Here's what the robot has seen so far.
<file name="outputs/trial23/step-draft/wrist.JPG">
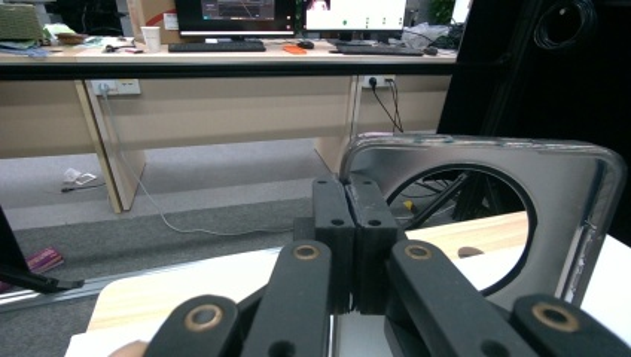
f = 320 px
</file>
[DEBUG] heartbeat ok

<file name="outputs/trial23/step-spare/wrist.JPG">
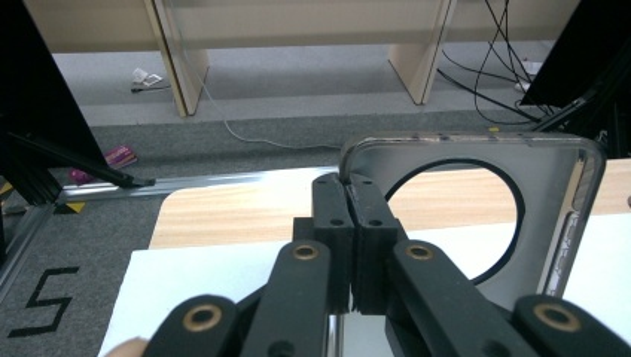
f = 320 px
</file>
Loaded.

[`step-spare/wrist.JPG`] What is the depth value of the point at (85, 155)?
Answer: About 1.09 m
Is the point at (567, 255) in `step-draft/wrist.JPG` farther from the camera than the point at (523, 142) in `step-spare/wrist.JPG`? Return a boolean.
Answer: True
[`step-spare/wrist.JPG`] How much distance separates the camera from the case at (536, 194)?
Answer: About 0.13 m
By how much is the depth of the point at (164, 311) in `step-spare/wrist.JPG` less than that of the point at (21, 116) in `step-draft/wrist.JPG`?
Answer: 1.03 m
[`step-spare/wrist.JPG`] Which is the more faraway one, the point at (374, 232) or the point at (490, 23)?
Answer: The point at (490, 23)
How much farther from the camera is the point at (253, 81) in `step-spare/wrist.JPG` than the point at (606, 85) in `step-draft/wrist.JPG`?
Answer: 0.89 m
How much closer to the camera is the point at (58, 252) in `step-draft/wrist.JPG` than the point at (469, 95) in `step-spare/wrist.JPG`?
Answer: 0.42 m
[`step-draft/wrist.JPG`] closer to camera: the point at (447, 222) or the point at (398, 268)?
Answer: The point at (398, 268)
